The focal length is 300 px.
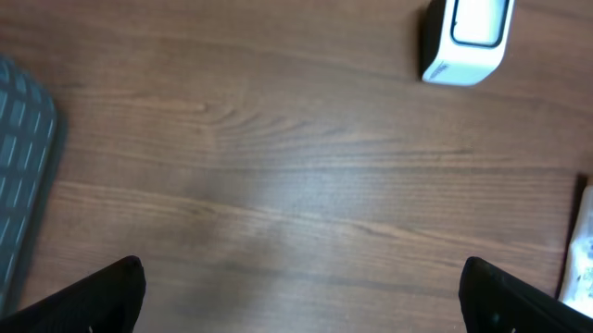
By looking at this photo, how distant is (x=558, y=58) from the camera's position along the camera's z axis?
0.47 metres

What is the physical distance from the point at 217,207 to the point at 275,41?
0.786 ft

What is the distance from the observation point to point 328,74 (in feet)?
1.37

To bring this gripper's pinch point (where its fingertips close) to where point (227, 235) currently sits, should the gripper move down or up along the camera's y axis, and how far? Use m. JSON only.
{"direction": "down", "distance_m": 0.049}

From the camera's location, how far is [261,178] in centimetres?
38.3

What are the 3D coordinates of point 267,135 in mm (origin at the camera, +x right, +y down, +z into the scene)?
(-41, -42, 393)

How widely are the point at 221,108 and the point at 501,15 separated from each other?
37.6cm

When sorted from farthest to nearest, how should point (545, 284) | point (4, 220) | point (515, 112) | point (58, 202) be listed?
point (515, 112) → point (545, 284) → point (58, 202) → point (4, 220)

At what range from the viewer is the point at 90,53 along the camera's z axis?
15.01 inches

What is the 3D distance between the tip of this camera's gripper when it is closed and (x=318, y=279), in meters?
0.30

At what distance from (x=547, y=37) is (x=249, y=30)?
0.47 meters

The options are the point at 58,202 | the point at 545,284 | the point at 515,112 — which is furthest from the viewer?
the point at 515,112

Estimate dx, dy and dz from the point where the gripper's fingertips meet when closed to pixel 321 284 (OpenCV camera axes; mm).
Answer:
(30, 111, 275)

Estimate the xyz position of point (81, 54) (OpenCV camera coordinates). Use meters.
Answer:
(-0.278, -0.145, 0.380)

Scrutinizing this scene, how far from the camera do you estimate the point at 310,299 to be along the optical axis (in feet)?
1.20

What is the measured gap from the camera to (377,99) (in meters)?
0.42

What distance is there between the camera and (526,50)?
0.47 meters

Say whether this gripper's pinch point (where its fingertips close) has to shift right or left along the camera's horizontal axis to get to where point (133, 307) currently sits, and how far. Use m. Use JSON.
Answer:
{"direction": "left", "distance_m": 0.049}

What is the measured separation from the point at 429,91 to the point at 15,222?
0.51 m

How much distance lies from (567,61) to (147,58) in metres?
0.63

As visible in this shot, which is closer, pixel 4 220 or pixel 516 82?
pixel 4 220

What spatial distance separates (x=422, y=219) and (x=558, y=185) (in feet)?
0.73

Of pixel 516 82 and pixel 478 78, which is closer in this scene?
pixel 478 78

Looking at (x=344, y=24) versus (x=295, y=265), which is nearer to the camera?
(x=295, y=265)

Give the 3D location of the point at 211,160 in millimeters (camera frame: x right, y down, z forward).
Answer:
(-109, -9, 379)

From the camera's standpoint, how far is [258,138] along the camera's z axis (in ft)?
1.28

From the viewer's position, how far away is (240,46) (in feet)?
1.34
